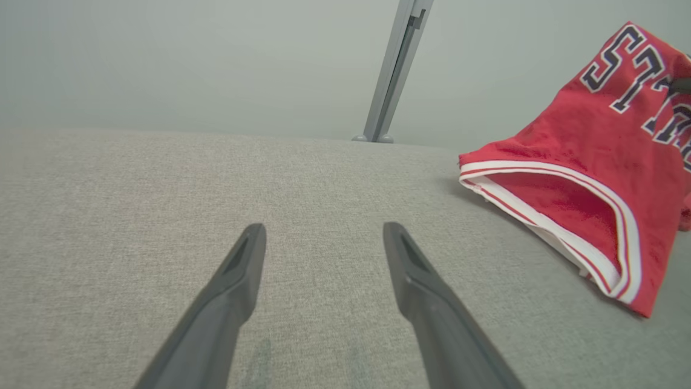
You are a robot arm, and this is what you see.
Looking at this photo, would you say the surface at (315,144) is nearer to the camera than the surface at (381,91)? -> yep
Which of the surface at (534,275) and the surface at (517,326) is at the greater distance from the camera? -> surface at (534,275)
In terms of distance from the camera, does the surface at (642,140) exceed the surface at (157,275)? -> yep
Distance of the surface at (546,263) from the lens? Measure in meters. A rough figure will do. -> 0.25
